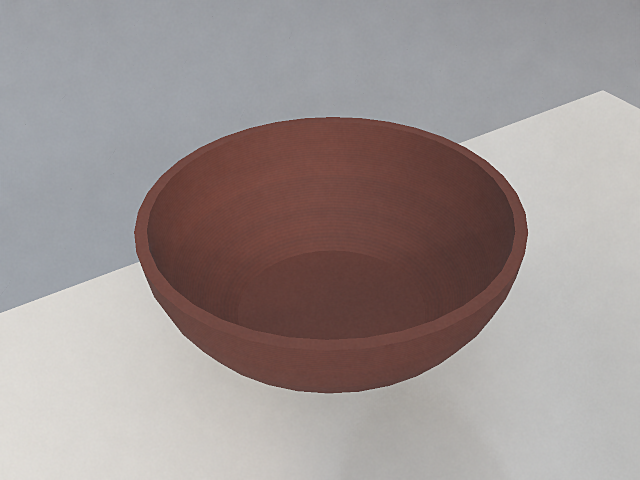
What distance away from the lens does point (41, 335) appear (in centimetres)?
22.4

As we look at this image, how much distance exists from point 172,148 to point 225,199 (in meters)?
1.45

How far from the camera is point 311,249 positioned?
0.801ft

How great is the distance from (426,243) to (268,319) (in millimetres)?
50

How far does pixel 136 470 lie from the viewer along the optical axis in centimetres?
18.9

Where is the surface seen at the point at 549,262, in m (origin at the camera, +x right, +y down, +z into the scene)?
(0.067, 0.007, 0.245)

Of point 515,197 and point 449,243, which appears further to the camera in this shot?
point 449,243

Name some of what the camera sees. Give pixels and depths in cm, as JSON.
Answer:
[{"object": "bowl", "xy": [331, 250], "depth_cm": 24.4}]

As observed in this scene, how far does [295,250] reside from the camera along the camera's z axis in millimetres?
243

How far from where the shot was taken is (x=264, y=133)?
0.24 metres

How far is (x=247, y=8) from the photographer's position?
220.9 cm

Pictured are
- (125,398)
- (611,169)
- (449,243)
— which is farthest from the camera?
(611,169)

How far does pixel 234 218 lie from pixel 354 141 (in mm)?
41

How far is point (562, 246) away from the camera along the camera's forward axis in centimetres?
25.1

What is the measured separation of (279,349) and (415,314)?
0.06m

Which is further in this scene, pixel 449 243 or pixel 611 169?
pixel 611 169

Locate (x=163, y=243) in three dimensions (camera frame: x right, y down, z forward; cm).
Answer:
(-4.0, 0.1, 21.3)

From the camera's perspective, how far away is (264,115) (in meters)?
1.75
